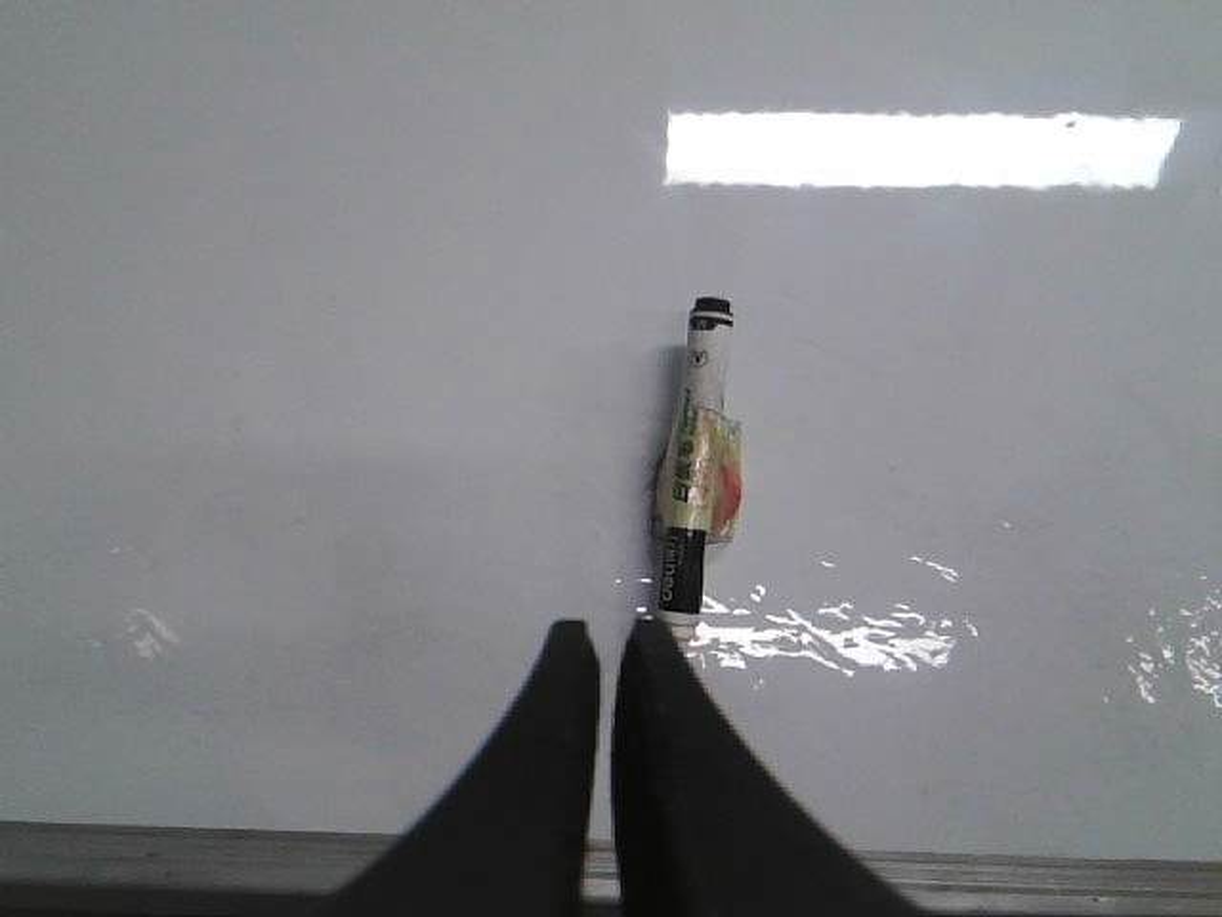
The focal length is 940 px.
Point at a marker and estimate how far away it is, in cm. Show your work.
Location: (711, 323)
Edges: (674, 623), (708, 296)
Apparent size = √((708 - 674)² + (623 - 296)²) = 329 px
Real size ≈ 11.0 cm
Depth = focal length · real size / apparent size = 940 · 11.0 / 329 = 31.4 cm
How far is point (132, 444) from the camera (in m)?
0.331
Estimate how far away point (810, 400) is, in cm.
34.7
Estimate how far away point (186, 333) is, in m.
0.338
